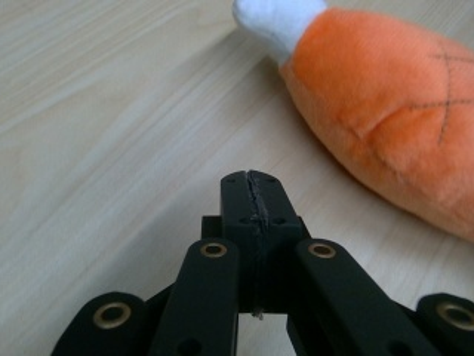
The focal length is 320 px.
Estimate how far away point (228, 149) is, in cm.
15.4
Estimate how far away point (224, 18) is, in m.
0.186
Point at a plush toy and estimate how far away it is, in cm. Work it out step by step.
Position in the image: (418, 114)
Endpoints: (357, 177), (432, 32)
Size in the image = √((432 − 357)² + (177 − 32)²) = 163 px
True size ≈ 6.3 cm
Depth = focal length × true size ÷ size in the image = 320 × 6.3 ÷ 163 = 12.4 cm
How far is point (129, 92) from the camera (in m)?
0.161
